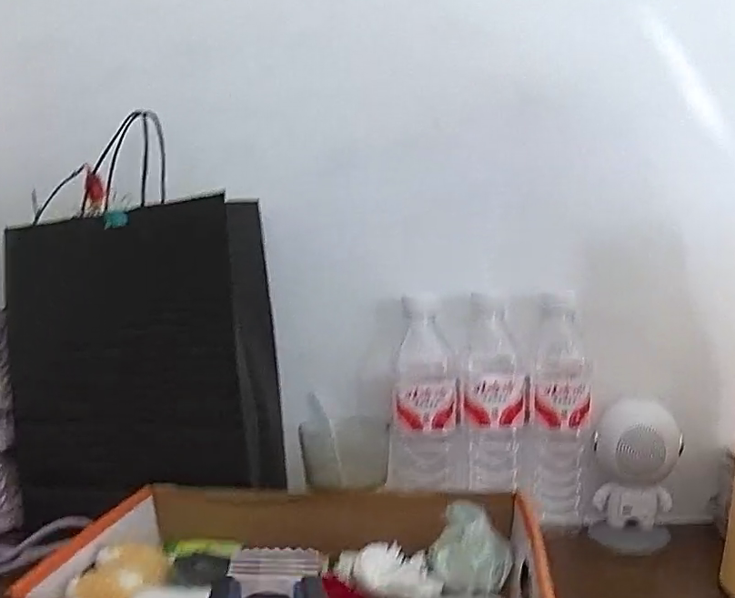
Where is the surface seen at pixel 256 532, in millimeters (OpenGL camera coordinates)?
(-94, -201, -552)

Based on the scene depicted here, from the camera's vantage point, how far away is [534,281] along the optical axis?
63.6cm

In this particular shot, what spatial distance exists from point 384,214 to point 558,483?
30.0 cm

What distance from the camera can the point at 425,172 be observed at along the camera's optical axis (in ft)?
2.119

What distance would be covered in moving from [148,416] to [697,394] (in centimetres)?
53.1

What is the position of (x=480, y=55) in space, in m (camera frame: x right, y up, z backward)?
(0.116, 0.241, -0.633)

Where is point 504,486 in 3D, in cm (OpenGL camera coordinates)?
(12.8, -16.7, -59.5)

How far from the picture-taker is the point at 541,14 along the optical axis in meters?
0.621

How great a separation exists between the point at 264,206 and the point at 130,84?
0.688 feet

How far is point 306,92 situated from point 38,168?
319 mm

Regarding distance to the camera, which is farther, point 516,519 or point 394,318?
point 394,318

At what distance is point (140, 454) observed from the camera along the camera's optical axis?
582 millimetres

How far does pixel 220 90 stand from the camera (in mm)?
670

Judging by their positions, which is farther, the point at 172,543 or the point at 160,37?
the point at 160,37

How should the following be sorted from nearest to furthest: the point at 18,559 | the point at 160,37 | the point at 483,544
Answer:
the point at 483,544, the point at 18,559, the point at 160,37

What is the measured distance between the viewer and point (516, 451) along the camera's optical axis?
0.594m

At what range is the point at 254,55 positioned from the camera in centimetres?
66.3

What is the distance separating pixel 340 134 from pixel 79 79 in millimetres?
308

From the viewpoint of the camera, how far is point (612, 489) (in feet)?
1.922

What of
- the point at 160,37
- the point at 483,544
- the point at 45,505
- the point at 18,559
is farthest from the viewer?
the point at 160,37

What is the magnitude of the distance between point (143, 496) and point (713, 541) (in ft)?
1.767

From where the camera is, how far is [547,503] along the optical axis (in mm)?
597

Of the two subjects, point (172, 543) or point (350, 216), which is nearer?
point (172, 543)
